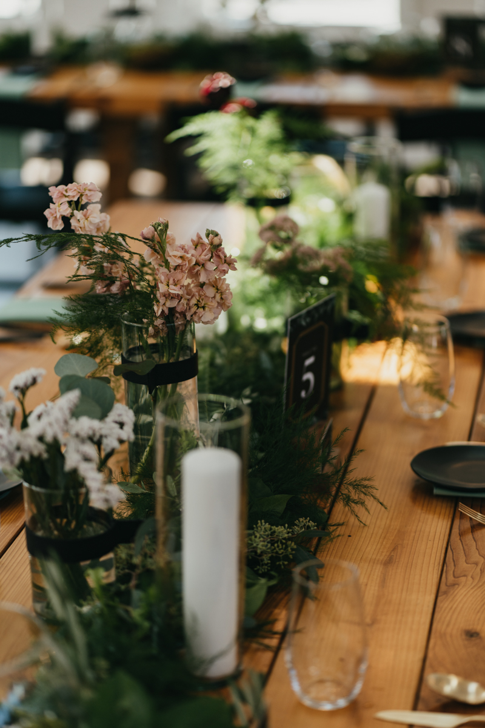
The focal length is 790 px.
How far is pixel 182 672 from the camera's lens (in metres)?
0.66

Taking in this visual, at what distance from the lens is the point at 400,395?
135 centimetres

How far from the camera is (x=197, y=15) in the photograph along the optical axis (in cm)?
719

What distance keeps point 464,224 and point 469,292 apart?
0.60 meters

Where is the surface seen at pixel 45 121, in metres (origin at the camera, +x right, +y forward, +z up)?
(-0.82, 3.31, 1.01)

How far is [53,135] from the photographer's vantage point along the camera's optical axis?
5.27 m

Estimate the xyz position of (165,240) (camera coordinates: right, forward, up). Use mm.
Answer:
(-88, 907, 141)

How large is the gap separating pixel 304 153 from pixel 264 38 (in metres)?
3.74

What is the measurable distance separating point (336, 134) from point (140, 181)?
3.91 metres

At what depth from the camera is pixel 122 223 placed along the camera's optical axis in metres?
2.37

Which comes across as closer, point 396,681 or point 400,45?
point 396,681

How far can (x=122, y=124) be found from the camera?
4.62 metres

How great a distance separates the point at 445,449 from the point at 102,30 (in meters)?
5.39

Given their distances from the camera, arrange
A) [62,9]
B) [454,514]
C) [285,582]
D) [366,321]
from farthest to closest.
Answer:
[62,9], [366,321], [454,514], [285,582]

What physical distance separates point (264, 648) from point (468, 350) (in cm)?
103

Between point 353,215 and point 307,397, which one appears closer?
point 307,397

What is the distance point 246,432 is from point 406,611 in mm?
310

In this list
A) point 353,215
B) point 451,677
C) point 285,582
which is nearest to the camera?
point 451,677

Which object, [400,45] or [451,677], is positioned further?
[400,45]

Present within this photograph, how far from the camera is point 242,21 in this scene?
7.18 metres

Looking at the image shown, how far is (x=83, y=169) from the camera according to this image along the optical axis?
5902mm

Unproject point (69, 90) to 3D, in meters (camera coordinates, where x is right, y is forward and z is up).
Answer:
(-0.98, 4.47, 1.54)

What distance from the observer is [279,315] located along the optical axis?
152 cm
